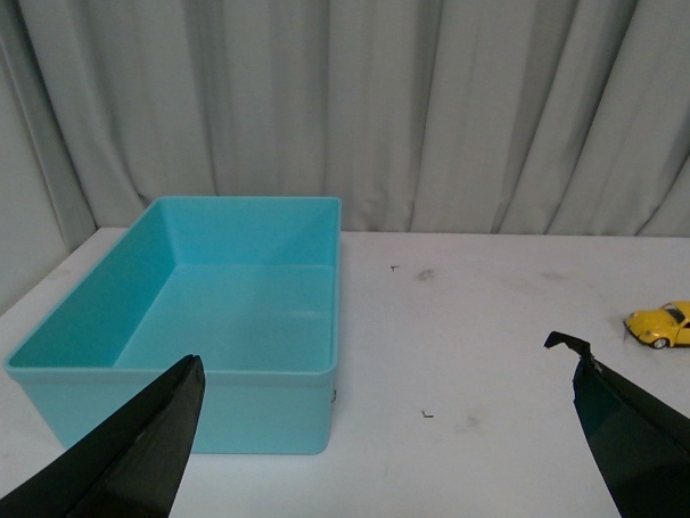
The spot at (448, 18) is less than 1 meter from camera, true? Yes
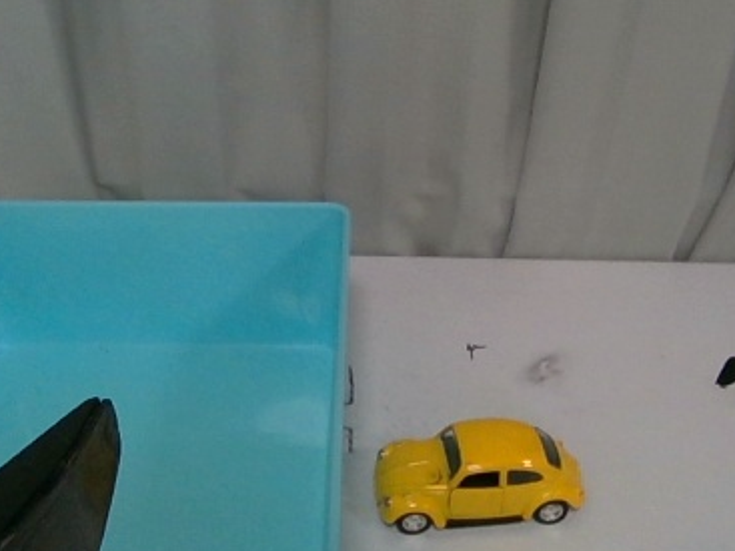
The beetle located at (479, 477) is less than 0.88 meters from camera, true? Yes
